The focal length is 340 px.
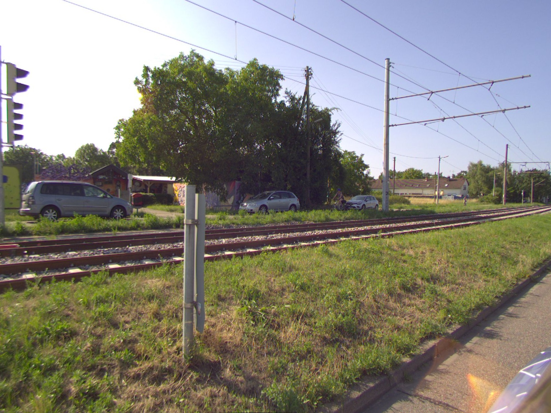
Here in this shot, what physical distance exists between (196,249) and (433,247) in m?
5.10

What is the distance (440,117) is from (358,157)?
33.8m

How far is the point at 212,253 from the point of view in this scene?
7.52m

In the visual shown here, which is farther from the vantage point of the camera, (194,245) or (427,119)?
(427,119)

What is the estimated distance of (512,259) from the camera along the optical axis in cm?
805

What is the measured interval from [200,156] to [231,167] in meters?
2.64

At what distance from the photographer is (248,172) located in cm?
2780

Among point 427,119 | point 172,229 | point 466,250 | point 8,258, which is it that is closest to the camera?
point 8,258

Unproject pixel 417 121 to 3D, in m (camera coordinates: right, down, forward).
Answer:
(8.85, -5.13, 21.87)

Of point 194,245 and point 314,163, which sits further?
point 314,163

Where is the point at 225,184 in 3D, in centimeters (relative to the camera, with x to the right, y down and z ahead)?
(-432, -179, 2880)

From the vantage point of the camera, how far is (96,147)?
59.2m

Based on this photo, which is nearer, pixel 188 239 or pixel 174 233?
pixel 188 239

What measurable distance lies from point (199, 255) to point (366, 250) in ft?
11.2

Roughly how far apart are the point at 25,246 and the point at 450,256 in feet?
30.6

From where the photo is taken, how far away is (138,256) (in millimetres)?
6513

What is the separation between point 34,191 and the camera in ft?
41.5

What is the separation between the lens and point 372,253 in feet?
19.4

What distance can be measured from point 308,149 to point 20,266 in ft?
80.1

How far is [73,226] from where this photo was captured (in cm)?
960

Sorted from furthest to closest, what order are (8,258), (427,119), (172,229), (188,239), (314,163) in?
(314,163) → (427,119) → (172,229) → (188,239) → (8,258)

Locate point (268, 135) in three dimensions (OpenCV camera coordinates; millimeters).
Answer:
(-633, -6102, 30375)

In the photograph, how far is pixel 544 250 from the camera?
9681mm
